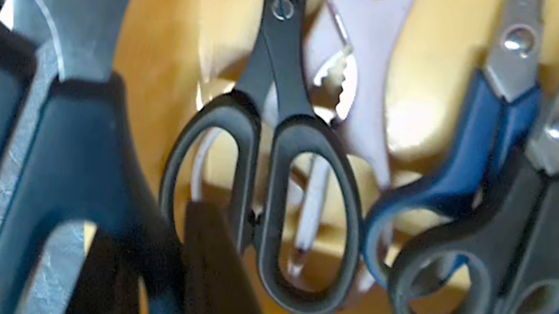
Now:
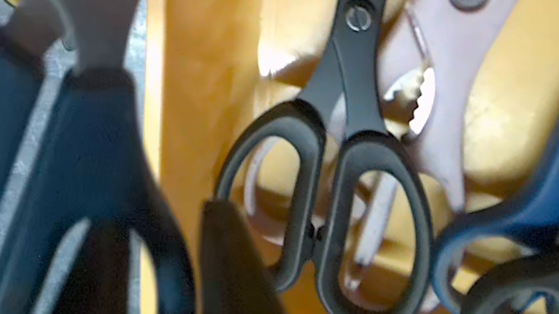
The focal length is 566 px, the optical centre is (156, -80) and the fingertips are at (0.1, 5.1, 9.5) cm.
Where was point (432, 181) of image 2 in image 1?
[359, 161]
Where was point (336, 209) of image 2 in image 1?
[272, 193]
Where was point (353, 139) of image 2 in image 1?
[285, 124]
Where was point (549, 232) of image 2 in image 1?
[465, 200]
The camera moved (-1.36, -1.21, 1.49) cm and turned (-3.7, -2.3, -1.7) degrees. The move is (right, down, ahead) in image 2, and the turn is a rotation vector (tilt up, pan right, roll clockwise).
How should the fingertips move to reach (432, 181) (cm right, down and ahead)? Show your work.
In image 1: (359, 161)
Lens distortion: small
Corrected for the turn = (359, 161) rotated by (3.7, 2.3, 1.7) degrees = (373, 128)
Parallax in x = 373 - 432 = -59 px
Pixels from centre = 373 - 156 = 217 px
Depth = (focal length * move right - pixels from centre * move ahead) / parallax = (566 * (-1.36) - 217 * 1.49) / (-59) = (-769.76 - 323.33) / (-59) = -1093.09 / (-59) = 18.5 cm
Right of the camera ≈ 9.0 cm
Down from the camera ≈ 8.0 cm
Offset = (right, down, depth) - fingertips = (9.0, 8.0, 18.5) - (0.1, 5.1, 9.5) = (8.9, 2.9, 9.0) cm
Would the fingertips close on that exact spot? no
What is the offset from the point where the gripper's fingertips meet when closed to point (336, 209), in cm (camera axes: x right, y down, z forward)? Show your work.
In image 1: (272, 193)
Lens distortion: small
Corrected for the turn = (272, 193) rotated by (3.7, 2.3, 1.7) degrees = (285, 155)
Parallax in y = 155 - 209 = -54 px
Pixels from centre = 155 - (-80) = 235 px
Depth = (focal length * move down - pixels from centre * move ahead) / parallax = (566 * (-1.21) - 235 * 1.49) / (-54) = (-684.86 - 350.15) / (-54) = -1035.01 / (-54) = 19.2 cm
Right of the camera ≈ 6.2 cm
Down from the camera ≈ 9.2 cm
Offset = (right, down, depth) - fingertips = (6.2, 9.2, 19.2) - (0.1, 5.1, 9.5) = (6.1, 4.1, 9.7) cm
Would the fingertips close on that exact spot? no
